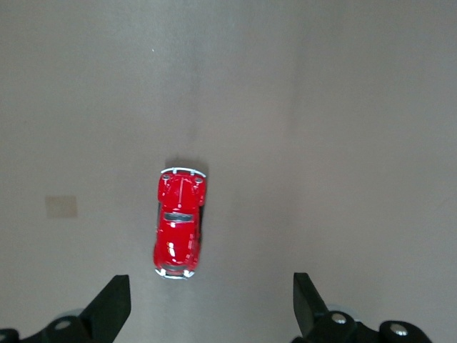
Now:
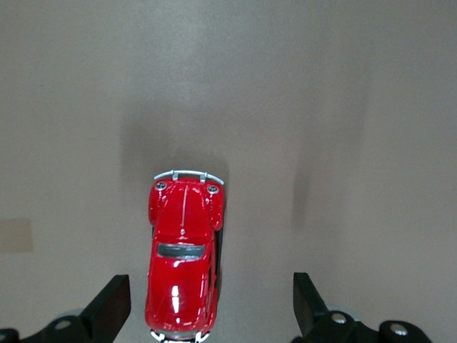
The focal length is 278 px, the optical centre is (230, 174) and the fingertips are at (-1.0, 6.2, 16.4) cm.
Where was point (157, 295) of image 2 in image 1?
[162, 244]
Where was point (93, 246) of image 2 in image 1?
[118, 215]
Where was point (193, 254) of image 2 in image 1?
[186, 219]
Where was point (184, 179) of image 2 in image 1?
[180, 173]
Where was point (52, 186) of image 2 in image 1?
[91, 174]
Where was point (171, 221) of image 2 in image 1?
[172, 199]
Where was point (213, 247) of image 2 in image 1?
[198, 216]
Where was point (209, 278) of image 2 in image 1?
[195, 235]
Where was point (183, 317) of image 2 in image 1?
[177, 258]
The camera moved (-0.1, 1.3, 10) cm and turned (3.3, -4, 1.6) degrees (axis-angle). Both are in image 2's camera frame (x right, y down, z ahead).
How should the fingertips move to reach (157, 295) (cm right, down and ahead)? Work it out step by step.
In image 1: (162, 244)
Lens distortion: small
Corrected for the turn = (162, 244) rotated by (-3.3, 4, -1.6) degrees = (184, 262)
Shift in y = 262 - 295 = -33 px
Pixels from centre = 262 - 174 = 88 px
Depth = (focal length * move down - pixels from centre * move ahead) / shift = (278 * 1.3 - 88 * 10) / (-33) = (361.4 - 880) / (-33) = -518.6 / (-33) = 15.7 cm
Right of the camera = (x - centre x) * depth / focal length = (157 - 230) * 15.7 / 278 = -4.1 cm
Down from the camera = (y - centre y) * depth / focal length = (295 - 174) * 15.7 / 278 = 6.8 cm
From the fingertips = (right, down, depth) - fingertips = (-4.1, 6.8, 15.7) - (-1.0, 6.2, 16.4) = (-3.1, 0.6, -0.7) cm
Between the fingers? maybe
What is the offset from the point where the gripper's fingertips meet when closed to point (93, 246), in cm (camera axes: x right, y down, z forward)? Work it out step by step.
In image 1: (118, 215)
Lens distortion: small
Corrected for the turn = (118, 215) rotated by (-3.3, 4, -1.6) degrees = (140, 233)
Shift in x = 140 - 93 = 47 px
Pixels from centre = 140 - 230 = -90 px
Depth = (focal length * move right - pixels from centre * move ahead) / shift = (278 * (-0.1) - (-90) * 10) / 47 = (-27.8 - (-900)) / 47 = 872.2 / 47 = 18.6 cm
Right of the camera = (x - centre x) * depth / focal length = (93 - 230) * 18.6 / 278 = -9.2 cm
Down from the camera = (y - centre y) * depth / focal length = (246 - 174) * 18.6 / 278 = 4.8 cm
From the fingertips = (right, down, depth) - fingertips = (-9.2, 4.8, 18.6) - (-1.0, 6.2, 16.4) = (-8.2, -1.4, 2.2) cm
Between the fingers? no
